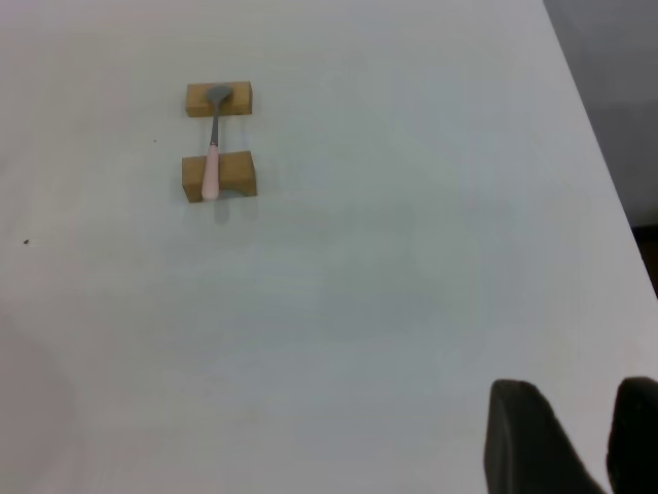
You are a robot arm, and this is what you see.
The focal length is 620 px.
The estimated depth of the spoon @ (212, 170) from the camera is 20.6 in.
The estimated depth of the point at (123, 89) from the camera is 24.3 in.
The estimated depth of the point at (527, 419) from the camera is 4.1 in.
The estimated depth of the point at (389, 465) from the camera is 17.5 in.
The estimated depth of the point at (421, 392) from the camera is 18.5 in.
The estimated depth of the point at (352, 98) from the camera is 24.0 in.
